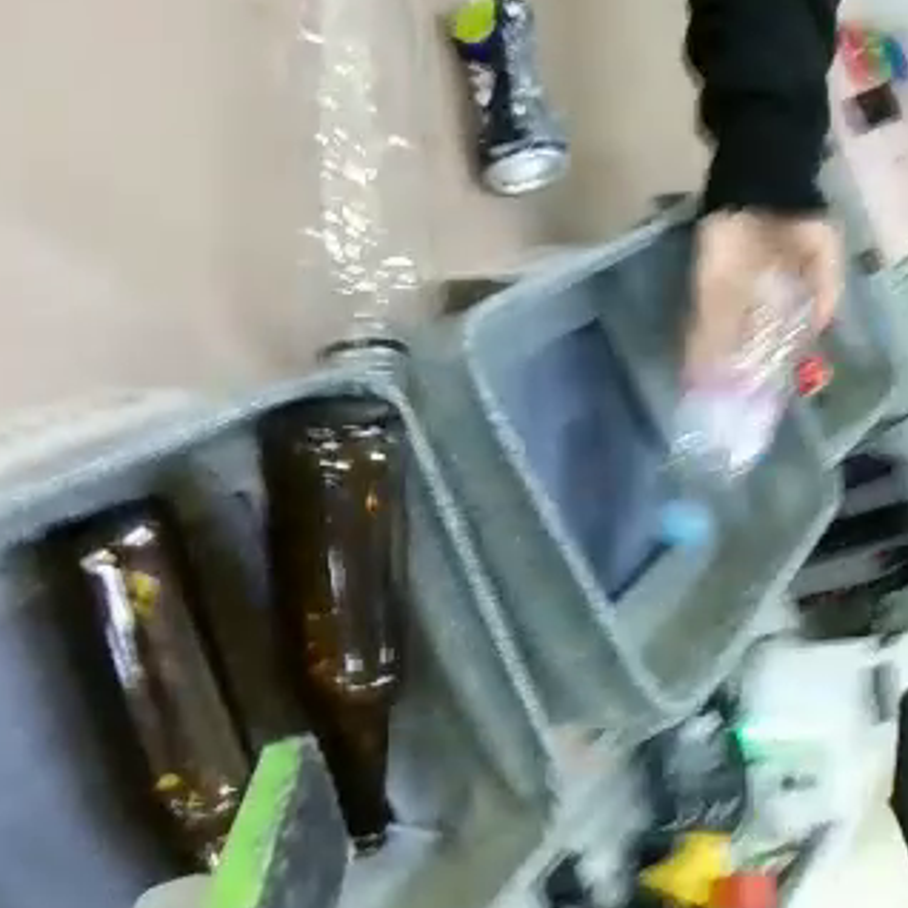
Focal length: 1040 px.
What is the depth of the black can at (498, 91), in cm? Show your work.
Actual size ≈ 4.8 cm
Endpoints: (469, 99), (541, 80)
Size in pixels = √((541 - 469)² + (99 - 80)²) = 74 px
Depth = focal length · actual size / size in pixels = 1040 · 4.8 / 74 = 67.5 cm
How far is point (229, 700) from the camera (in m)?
0.35
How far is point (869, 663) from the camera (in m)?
0.96
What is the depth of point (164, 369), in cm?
41.9
